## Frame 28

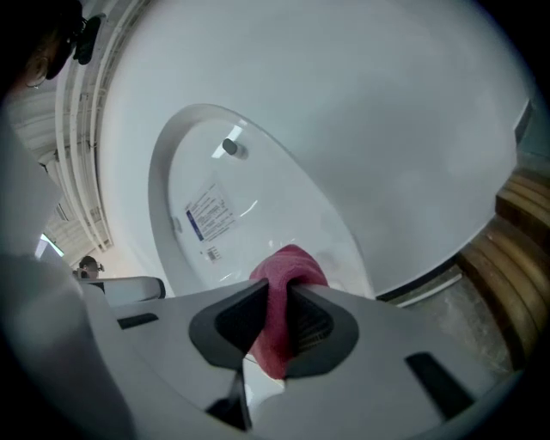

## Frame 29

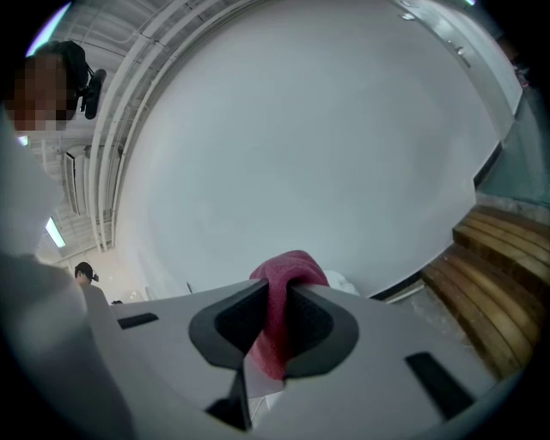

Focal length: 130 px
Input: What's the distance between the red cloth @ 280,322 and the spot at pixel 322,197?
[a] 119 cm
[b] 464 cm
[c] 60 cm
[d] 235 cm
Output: c
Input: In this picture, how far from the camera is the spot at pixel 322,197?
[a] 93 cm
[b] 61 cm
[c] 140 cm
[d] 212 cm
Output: b
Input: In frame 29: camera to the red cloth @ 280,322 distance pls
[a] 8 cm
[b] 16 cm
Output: a
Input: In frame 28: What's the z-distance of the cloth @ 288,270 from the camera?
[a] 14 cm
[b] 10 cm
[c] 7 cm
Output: b
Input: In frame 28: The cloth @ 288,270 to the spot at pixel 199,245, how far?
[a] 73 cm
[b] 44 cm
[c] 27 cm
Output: c
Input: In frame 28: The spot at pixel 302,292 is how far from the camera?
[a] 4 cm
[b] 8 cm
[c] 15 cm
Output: b
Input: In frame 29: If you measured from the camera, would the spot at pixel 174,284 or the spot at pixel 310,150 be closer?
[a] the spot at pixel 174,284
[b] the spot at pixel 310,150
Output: b
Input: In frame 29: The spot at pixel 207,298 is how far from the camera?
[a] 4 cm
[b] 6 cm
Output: b
